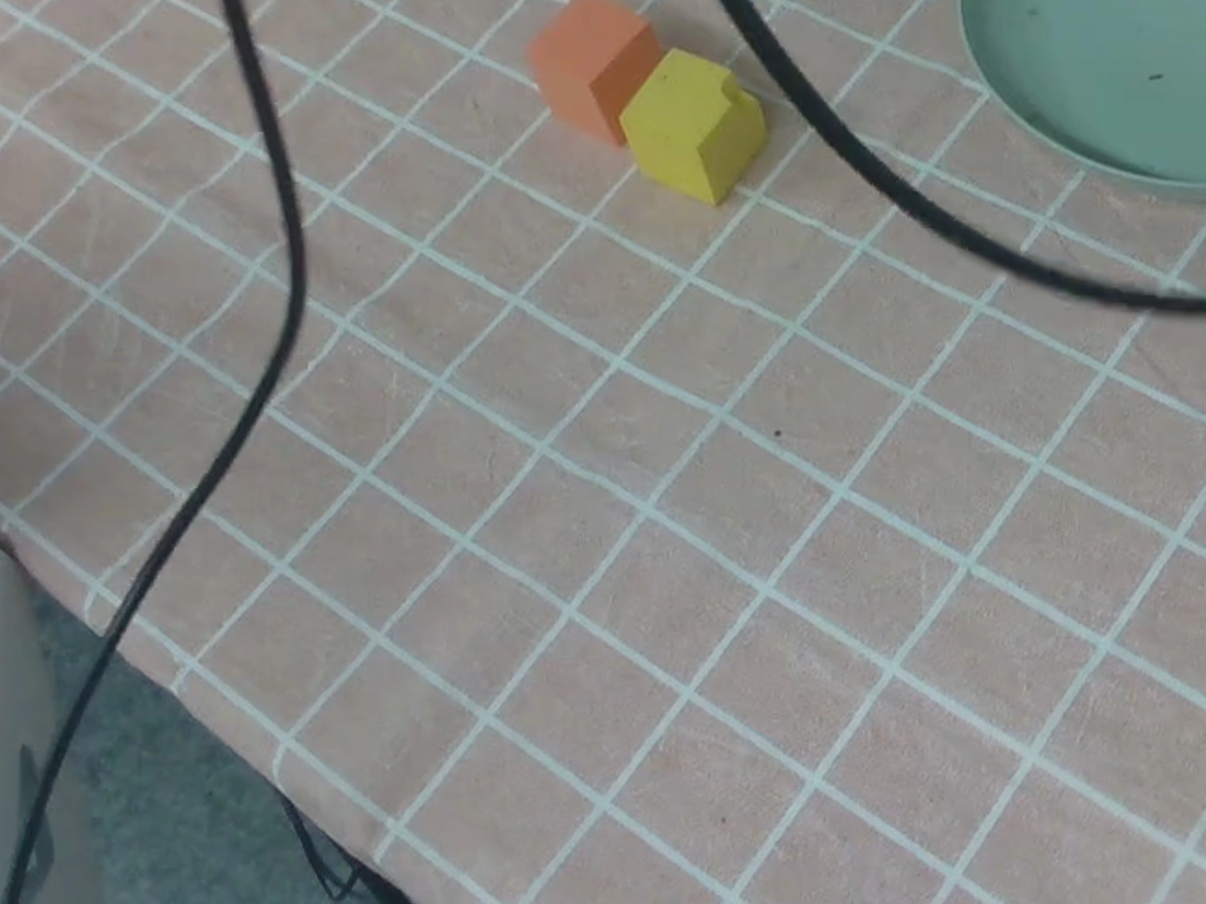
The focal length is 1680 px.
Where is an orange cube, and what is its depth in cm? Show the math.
Position in the image: (592, 49)
Opposite edges: (565, 120), (617, 3)
Apparent size = sqrt((617 - 565)^2 + (120 - 3)^2) = 128 px
True size ≈ 4.9 cm
Distance = focal length * true size / apparent size = 1680 * 4.9 / 128 = 64.3 cm
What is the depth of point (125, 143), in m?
0.685
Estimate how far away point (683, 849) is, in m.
0.484
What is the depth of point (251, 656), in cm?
54.5
